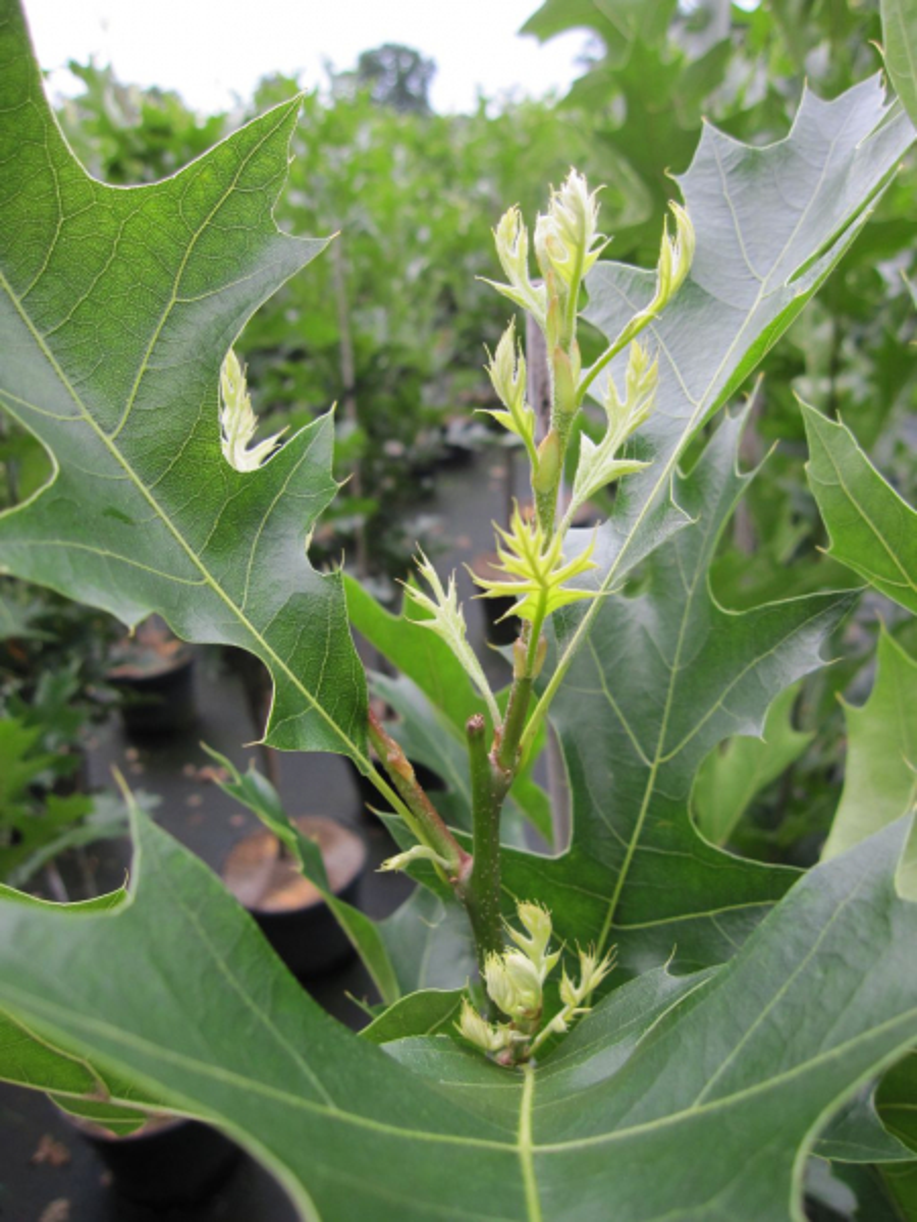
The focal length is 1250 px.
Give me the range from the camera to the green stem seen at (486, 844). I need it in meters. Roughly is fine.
0.24 meters
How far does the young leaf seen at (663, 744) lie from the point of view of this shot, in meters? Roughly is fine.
0.30 meters
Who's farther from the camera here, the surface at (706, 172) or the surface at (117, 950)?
The surface at (706, 172)
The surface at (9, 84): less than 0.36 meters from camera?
Yep
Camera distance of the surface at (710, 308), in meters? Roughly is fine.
0.27 meters
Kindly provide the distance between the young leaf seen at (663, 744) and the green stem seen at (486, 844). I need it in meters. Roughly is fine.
0.07 meters
